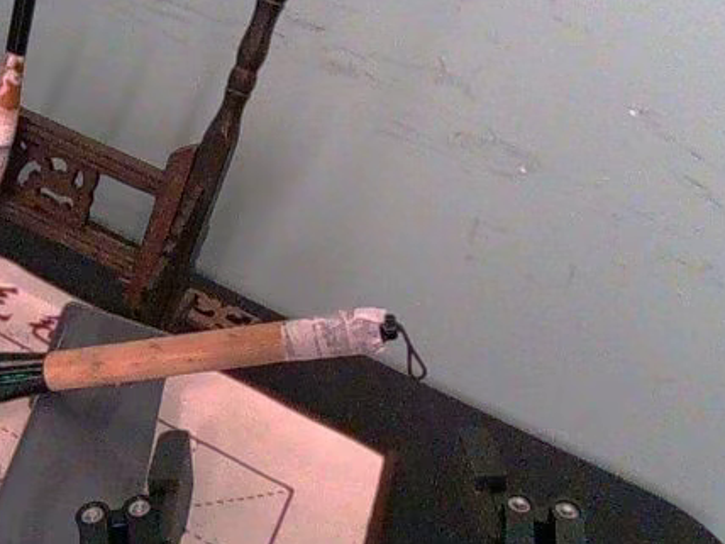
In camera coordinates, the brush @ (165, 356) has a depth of 8 in.
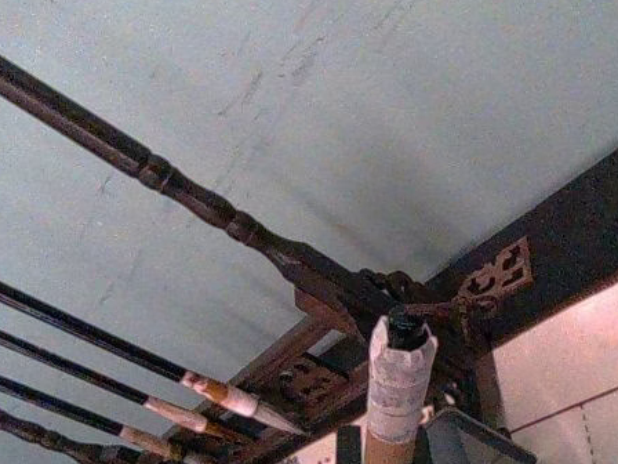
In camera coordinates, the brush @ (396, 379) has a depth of 5 in.
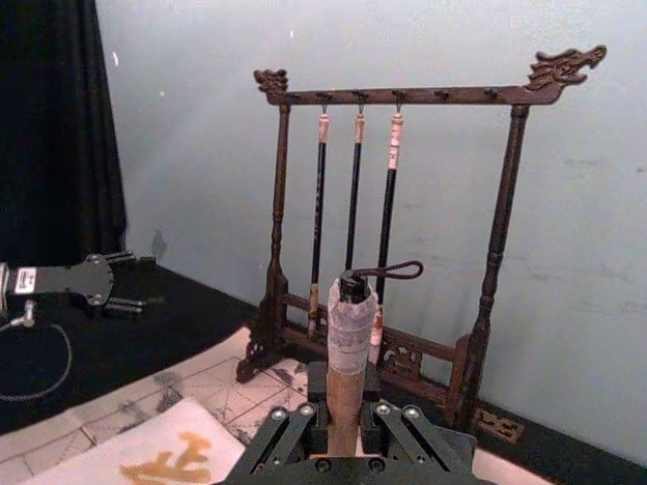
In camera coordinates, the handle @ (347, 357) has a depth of 5 in.
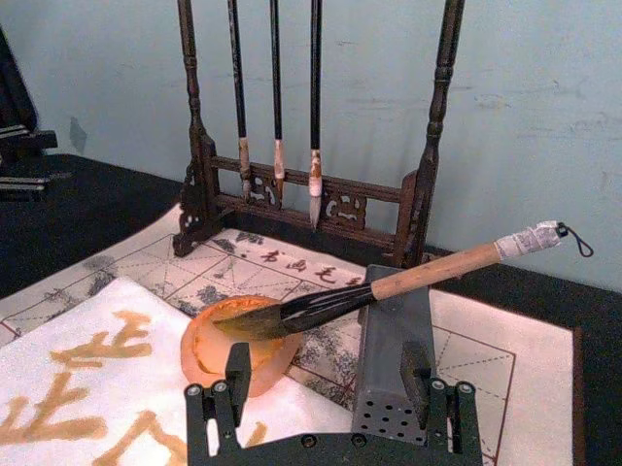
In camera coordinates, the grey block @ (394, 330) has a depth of 10 in.
